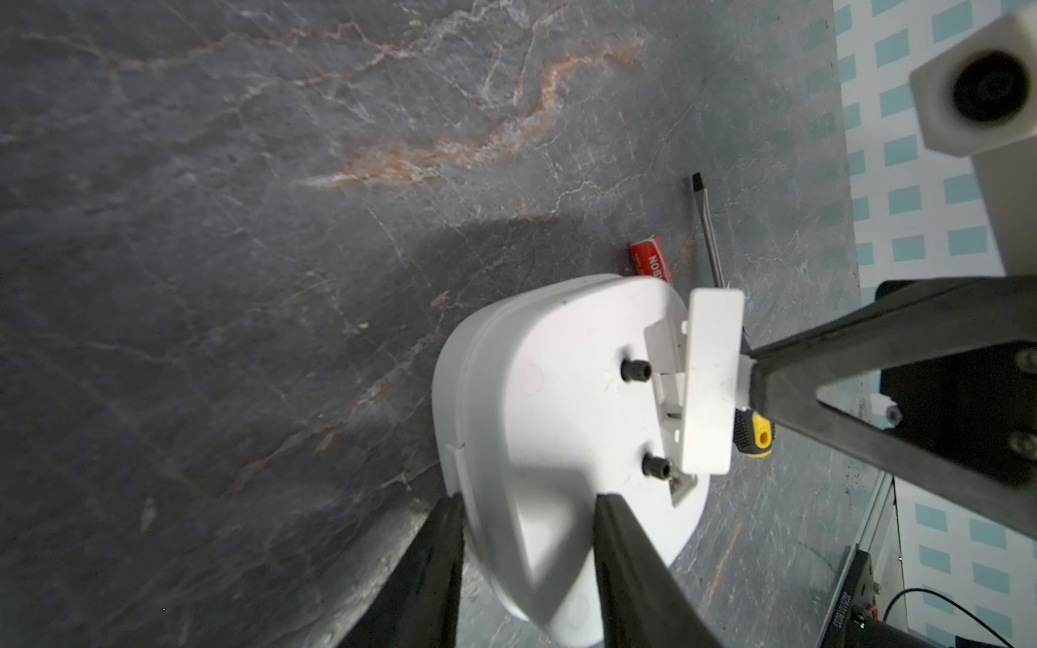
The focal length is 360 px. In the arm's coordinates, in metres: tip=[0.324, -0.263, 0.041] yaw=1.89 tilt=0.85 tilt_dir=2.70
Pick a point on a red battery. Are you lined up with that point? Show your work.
Red battery: at (650, 262)
Going straight down, the gripper lands at: (523, 519)
Error right in the picture ≈ 0.088 m
Error up in the picture ≈ 0.081 m
Picture right, in the arm's axes = (cos(yaw), sin(yaw)) = (cos(1.89), sin(1.89)) = (-0.314, 0.949)
Picture up, in the arm's axes = (-sin(yaw), cos(yaw)) = (-0.949, -0.314)
Move = error right * picture right + error up * picture up = 0.088 * (-0.314, 0.949) + 0.081 * (-0.949, -0.314) = (-0.105, 0.058) m
New position = tip + move = (0.324, -0.263) + (-0.105, 0.058) = (0.219, -0.205) m
Distance to move = sqrt((-0.105)^2 + 0.058^2) = 0.120 m
Lined up (within 0.02 m)? 0.120 >= 0.02, so no
